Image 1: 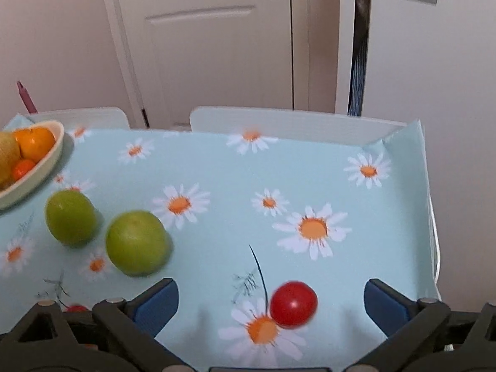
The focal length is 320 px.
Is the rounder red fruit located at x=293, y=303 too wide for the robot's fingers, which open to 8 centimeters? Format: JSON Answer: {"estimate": false}
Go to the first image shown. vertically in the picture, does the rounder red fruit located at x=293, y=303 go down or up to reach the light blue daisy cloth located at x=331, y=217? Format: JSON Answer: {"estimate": "up"}
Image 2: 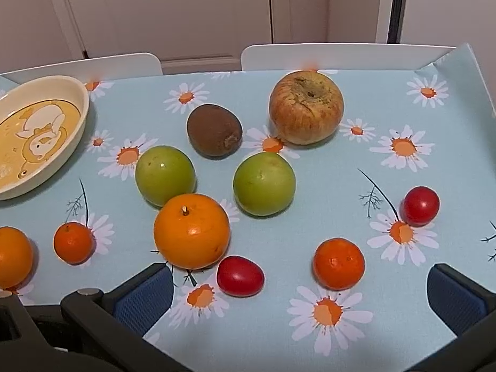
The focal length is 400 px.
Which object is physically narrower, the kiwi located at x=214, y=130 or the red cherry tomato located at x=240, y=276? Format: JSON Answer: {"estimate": "red cherry tomato"}
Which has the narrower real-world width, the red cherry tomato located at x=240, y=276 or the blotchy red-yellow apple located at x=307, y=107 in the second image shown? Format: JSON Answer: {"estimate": "red cherry tomato"}
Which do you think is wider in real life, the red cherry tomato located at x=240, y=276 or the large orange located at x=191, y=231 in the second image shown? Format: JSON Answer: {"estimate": "large orange"}
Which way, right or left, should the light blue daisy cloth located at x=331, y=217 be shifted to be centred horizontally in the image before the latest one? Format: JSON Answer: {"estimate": "left"}
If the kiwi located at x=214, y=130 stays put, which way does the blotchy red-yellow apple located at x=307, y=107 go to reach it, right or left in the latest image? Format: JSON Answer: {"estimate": "left"}
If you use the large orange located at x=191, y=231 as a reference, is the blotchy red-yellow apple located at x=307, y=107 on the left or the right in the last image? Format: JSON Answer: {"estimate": "right"}
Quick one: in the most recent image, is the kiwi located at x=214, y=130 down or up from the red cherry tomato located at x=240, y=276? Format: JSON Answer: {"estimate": "up"}
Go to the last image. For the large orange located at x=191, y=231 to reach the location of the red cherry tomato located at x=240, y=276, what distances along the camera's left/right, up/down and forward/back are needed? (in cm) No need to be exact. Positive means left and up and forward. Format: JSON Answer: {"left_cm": -4, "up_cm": -3, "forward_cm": 0}
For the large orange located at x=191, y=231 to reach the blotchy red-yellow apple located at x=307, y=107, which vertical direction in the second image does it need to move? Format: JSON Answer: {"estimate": "up"}
